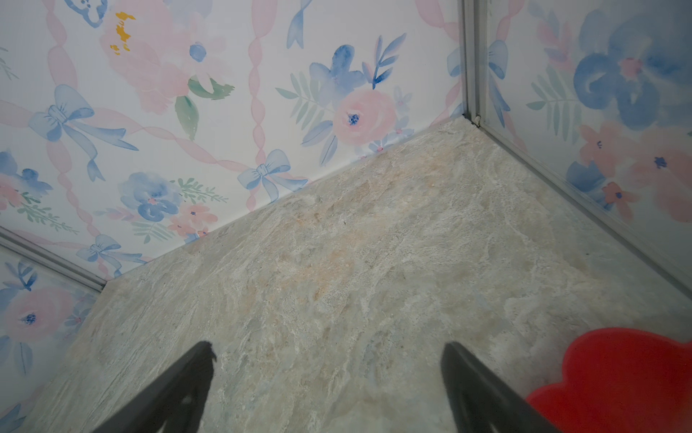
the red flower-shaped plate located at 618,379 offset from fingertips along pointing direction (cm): 7
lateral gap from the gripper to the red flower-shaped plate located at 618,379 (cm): 24 right
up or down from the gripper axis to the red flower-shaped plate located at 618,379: down
